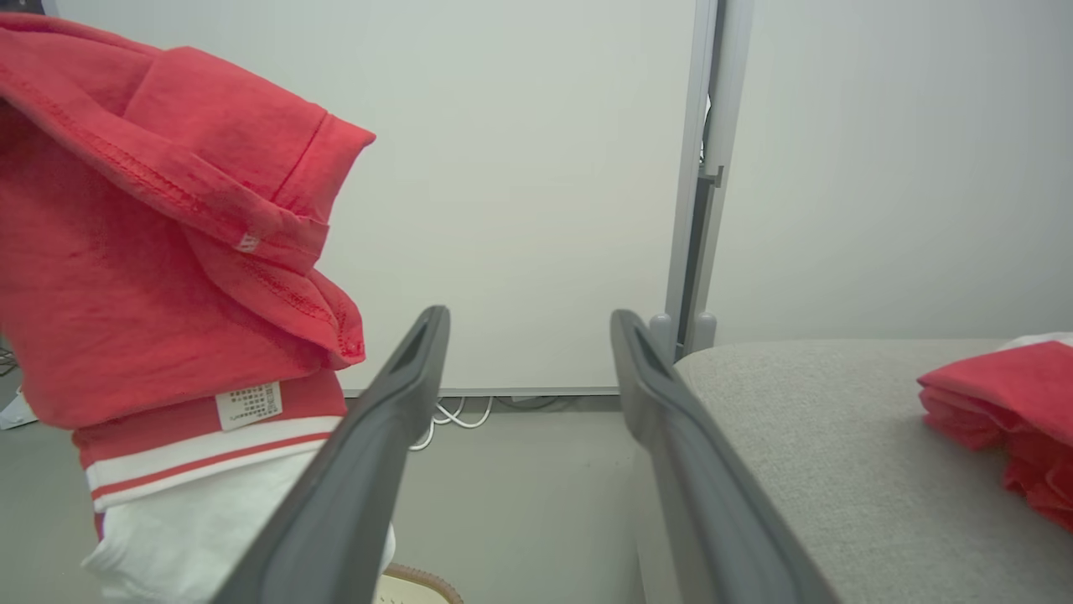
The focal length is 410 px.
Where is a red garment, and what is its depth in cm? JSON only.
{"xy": [173, 164], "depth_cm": 13.3}
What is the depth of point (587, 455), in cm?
77.3
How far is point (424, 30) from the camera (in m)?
0.579
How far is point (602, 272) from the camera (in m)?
0.724
